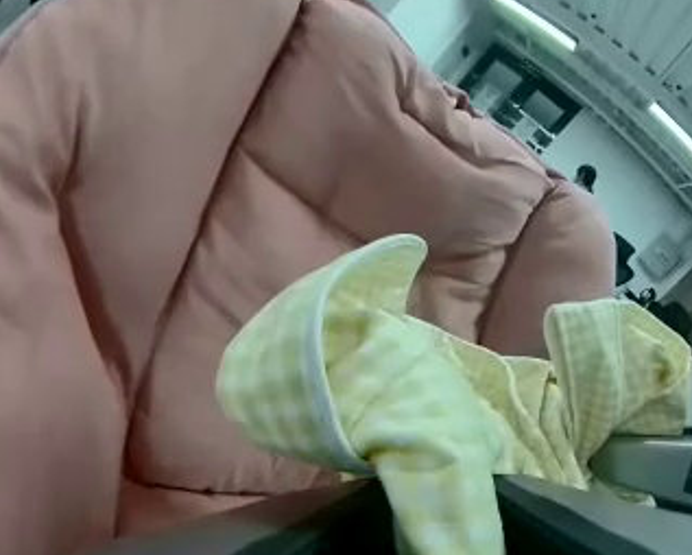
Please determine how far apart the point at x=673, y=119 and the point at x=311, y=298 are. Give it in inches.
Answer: 161.4 inches.
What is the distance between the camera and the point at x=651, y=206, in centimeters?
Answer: 322.6 centimeters.
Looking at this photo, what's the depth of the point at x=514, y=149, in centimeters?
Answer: 36.3 centimeters.
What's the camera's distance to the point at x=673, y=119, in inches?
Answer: 83.4 inches.
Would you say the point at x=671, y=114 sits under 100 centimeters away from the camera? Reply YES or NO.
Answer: NO.
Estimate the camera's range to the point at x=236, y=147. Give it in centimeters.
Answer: 28.3 centimeters.
